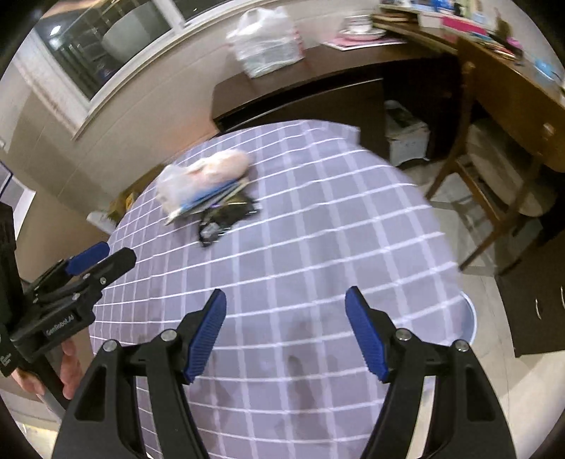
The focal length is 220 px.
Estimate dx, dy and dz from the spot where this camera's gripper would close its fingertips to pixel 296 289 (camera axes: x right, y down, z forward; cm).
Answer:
(1.0, 1.3, 7.0)

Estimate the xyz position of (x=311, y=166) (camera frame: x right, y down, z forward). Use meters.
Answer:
(0.034, -0.086, 0.260)

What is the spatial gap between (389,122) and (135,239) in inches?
43.18

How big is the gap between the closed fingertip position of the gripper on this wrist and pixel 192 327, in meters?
0.063

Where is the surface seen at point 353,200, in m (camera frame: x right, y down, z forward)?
(0.072, -0.038, 0.220)

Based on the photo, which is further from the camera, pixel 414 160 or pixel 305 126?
pixel 414 160

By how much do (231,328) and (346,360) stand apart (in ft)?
0.377

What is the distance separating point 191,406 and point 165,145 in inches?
47.23

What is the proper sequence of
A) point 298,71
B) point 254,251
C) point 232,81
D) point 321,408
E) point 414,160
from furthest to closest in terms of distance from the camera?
point 414,160
point 232,81
point 298,71
point 254,251
point 321,408

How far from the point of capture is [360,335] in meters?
0.090

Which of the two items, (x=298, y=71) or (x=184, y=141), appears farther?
(x=184, y=141)

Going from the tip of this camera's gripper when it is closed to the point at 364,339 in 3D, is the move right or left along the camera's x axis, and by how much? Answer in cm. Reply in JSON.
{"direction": "right", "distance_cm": 3.5}

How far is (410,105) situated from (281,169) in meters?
1.048

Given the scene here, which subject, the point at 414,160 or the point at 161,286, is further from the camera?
the point at 414,160

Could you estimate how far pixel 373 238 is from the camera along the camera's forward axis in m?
0.195

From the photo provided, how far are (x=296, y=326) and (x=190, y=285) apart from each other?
0.139 m

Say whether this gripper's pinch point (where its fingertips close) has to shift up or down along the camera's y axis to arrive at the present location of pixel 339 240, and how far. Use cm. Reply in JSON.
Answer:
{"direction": "up", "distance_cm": 3.2}

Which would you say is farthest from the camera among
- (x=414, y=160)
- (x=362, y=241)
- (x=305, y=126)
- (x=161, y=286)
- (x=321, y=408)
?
(x=414, y=160)

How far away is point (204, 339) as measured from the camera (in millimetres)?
83

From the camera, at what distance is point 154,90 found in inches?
28.01

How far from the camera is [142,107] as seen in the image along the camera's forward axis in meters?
0.760

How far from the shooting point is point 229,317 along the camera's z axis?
207 mm

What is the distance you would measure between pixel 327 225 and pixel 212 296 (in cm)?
14.5

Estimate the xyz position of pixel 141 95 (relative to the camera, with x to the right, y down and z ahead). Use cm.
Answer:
(-68.5, -67.3, 70.4)

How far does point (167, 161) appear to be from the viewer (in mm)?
1074

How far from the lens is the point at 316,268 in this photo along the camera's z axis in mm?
202

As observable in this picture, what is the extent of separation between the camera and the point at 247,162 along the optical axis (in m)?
0.268
